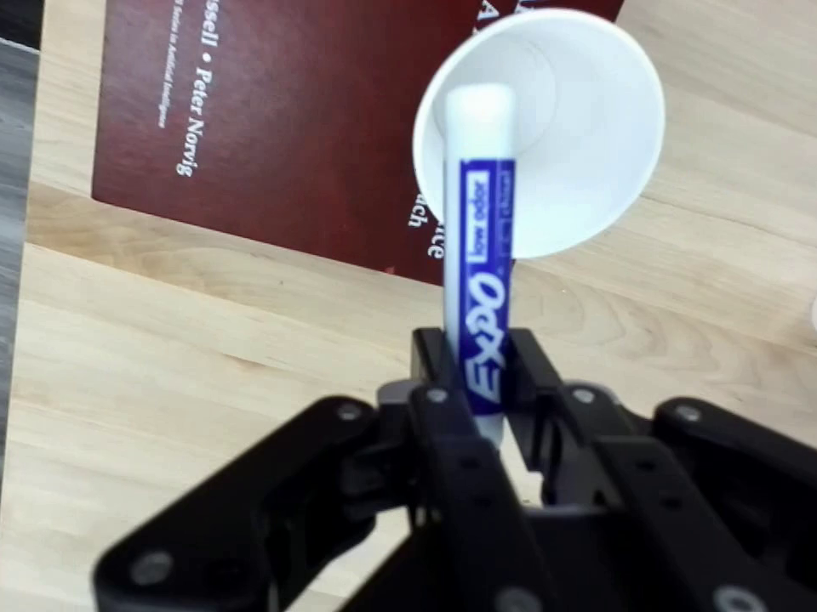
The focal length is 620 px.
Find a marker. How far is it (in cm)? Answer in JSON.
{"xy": [478, 192], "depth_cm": 14.9}
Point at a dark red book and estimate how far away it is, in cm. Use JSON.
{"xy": [262, 92], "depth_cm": 32.6}
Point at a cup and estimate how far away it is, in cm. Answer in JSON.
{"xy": [568, 60], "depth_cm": 22.0}
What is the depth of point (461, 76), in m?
0.23
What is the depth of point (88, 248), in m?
0.41
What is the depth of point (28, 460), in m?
0.49
